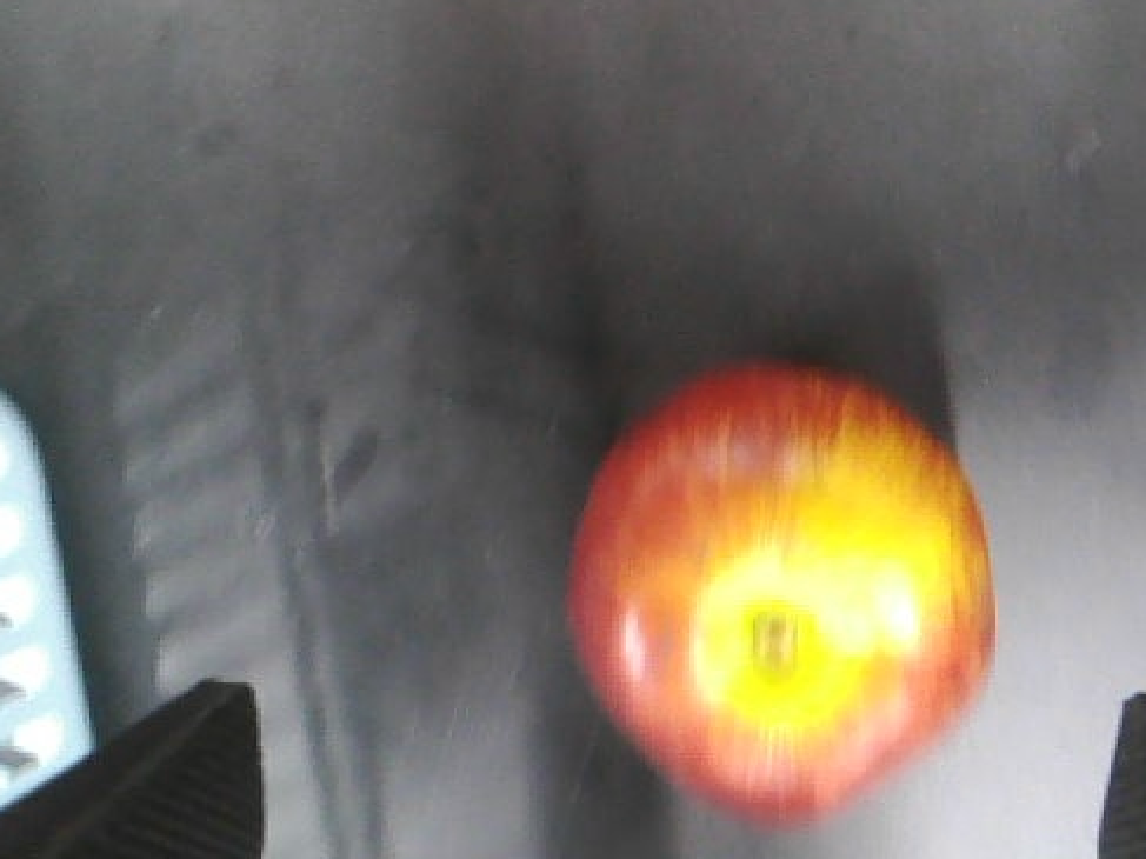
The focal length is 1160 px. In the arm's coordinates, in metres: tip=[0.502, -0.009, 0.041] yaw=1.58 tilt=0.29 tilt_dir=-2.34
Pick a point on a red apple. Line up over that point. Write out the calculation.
Red apple: at (782, 603)
Where the gripper would land: (762, 615)
Error right in the image: about 0.003 m
Error up in the image: about 0.002 m
Image right, in the arm's axes = (cos(yaw), sin(yaw)) = (cos(1.58), sin(1.58)) = (-0.009, 1.000)
Image up, in the arm's axes = (-sin(yaw), cos(yaw)) = (-1.000, -0.009)
Move = error right * image right + error up * image up = 0.003 * (-0.009, 1.000) + 0.002 * (-1.000, -0.009) = (-0.002, 0.003) m
Goal = tip + move = (0.502, -0.009) + (-0.002, 0.003) = (0.500, -0.006) m
Length of the move = sqrt((-0.002)^2 + 0.003^2) = 0.004 m
Already lined up (within 0.02 m)? 0.004 < 0.02, so yes
